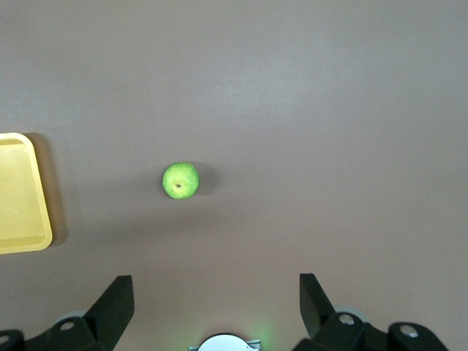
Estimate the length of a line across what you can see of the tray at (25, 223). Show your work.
Real span ≈ 25.7 cm
Edge pixels: (25, 137), (25, 251)
Span in the image = 251 − 137 = 114 px
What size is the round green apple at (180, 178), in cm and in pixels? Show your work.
Real span ≈ 7.5 cm
Edge pixels: (180, 162), (180, 198)
Span in the image = 198 − 162 = 36 px
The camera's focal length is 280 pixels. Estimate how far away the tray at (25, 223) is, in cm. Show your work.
Distance = focal length × real span ÷ span in the image = 280 × 25.7 ÷ 114 = 63.1 cm
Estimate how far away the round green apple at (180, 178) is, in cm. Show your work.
Distance = focal length × real span ÷ span in the image = 280 × 7.5 ÷ 36 = 58.3 cm
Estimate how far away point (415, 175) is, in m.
0.665
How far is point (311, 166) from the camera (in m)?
0.651
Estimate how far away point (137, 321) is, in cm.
70.8
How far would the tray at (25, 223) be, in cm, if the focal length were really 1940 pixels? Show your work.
Distance = focal length × real span ÷ span in the image = 1940 × 25.7 ÷ 114 = 437.4 cm
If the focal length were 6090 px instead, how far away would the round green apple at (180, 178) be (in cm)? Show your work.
Distance = focal length × real span ÷ span in the image = 6090 × 7.5 ÷ 36 = 1268.8 cm
